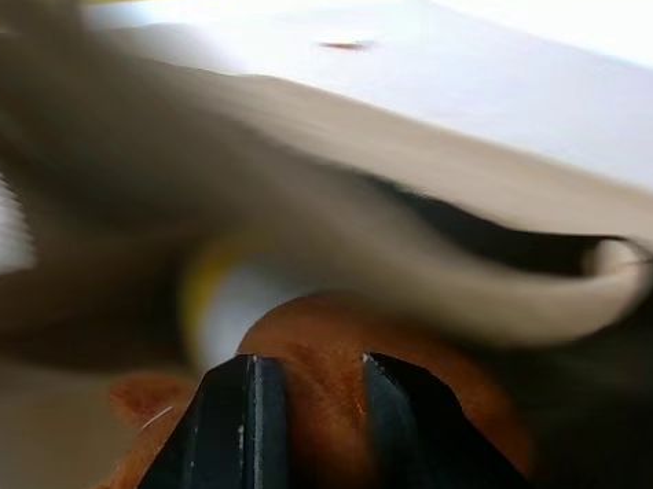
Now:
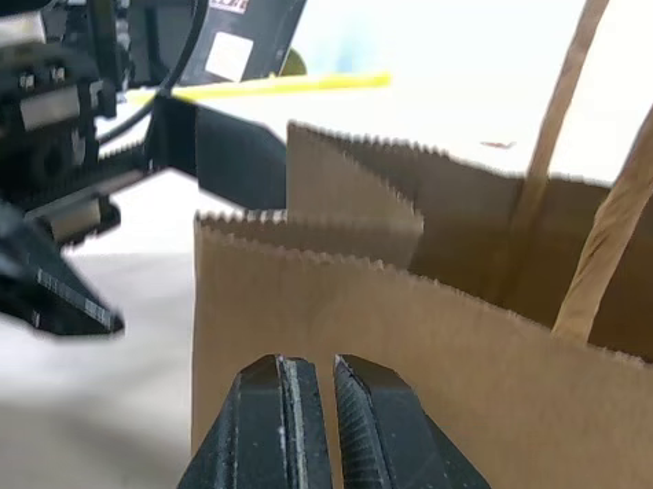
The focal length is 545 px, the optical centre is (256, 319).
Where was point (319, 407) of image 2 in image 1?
on the gripper
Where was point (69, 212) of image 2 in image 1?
out of view
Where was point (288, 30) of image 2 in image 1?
out of view
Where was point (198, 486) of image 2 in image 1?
on the gripper
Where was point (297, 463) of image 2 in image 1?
on the gripper
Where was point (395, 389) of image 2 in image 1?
on the gripper
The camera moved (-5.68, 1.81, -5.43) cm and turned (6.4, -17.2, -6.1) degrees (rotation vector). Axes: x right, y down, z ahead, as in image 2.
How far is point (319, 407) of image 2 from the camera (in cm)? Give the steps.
In image 1: it moves with the camera, so can't triangulate
Depth ≈ 7.2 cm
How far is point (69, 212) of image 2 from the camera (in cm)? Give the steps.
In image 1: out of view, so can't triangulate
Depth ≈ 18.7 cm
